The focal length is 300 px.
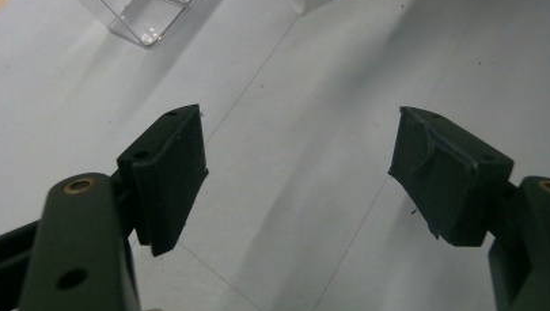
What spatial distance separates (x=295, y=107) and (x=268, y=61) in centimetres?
3.8

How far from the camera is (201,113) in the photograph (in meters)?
0.174

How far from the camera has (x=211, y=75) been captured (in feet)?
0.602

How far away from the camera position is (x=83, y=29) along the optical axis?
9.60 inches

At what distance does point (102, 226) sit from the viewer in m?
0.062

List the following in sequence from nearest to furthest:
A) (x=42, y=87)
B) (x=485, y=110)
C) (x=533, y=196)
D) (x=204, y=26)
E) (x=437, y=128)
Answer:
(x=533, y=196) < (x=437, y=128) < (x=485, y=110) < (x=204, y=26) < (x=42, y=87)

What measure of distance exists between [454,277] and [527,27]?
124 mm

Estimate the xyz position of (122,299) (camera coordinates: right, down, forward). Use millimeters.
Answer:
(-25, 23, 48)

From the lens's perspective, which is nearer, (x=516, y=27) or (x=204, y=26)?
(x=516, y=27)

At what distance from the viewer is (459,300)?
10.7cm

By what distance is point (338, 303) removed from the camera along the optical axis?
0.118m

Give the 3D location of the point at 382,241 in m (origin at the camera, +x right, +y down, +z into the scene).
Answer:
(0.045, 0.036, 0.122)

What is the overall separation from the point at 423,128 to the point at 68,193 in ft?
0.325

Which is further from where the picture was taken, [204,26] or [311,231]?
[204,26]

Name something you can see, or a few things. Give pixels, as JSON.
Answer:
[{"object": "clear plastic box", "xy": [144, 16]}]

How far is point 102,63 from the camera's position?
0.220 m

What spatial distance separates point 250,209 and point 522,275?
0.104 m

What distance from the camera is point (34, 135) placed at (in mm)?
210
